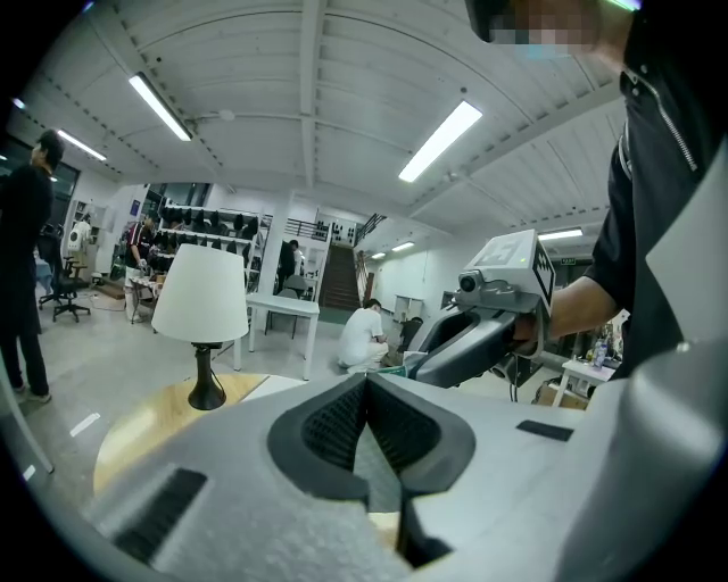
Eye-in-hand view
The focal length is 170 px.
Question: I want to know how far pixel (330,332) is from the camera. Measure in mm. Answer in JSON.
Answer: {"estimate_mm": 3491}

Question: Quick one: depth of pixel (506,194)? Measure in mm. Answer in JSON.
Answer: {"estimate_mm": 2059}

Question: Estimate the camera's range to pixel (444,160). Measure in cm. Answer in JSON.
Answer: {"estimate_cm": 185.5}

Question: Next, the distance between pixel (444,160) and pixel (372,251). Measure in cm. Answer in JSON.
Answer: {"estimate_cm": 338.8}

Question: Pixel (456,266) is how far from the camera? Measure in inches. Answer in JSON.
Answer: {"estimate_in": 143.1}

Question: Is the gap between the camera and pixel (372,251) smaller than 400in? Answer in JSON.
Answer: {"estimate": true}

